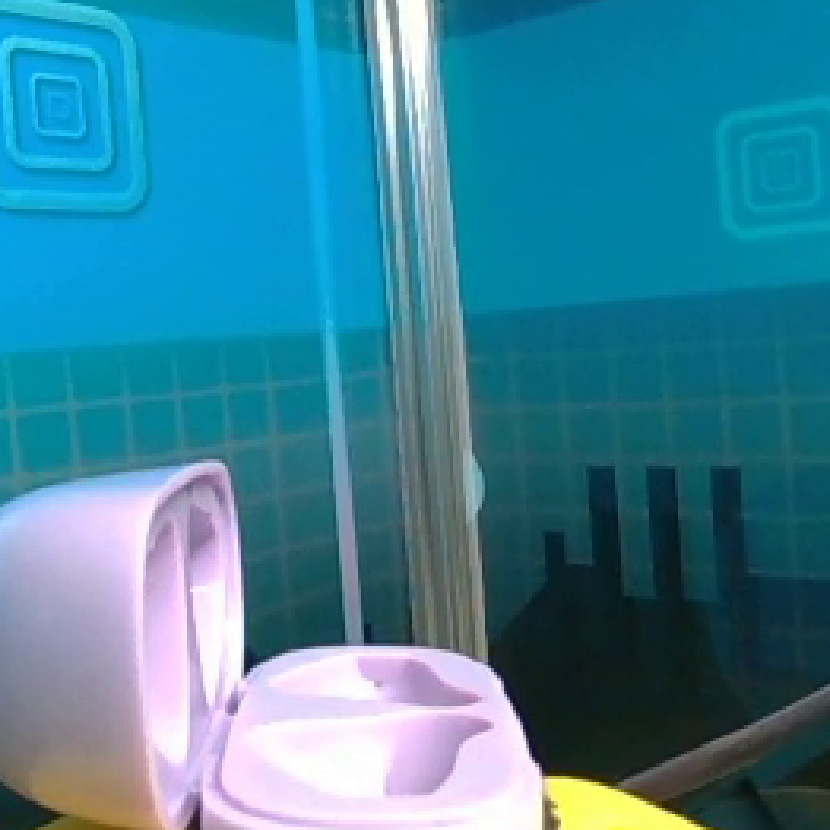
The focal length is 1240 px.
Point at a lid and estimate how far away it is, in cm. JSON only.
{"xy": [93, 597], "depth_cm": 7.1}
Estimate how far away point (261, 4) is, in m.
0.790
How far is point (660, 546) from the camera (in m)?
0.785
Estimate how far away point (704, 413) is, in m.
0.758
